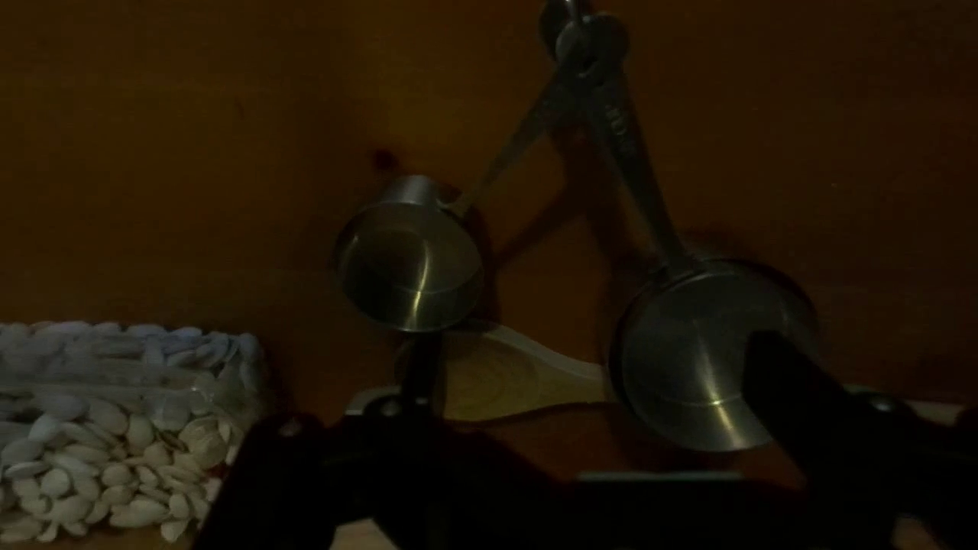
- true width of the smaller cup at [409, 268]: 5.9 centimeters
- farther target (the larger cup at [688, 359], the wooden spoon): the wooden spoon
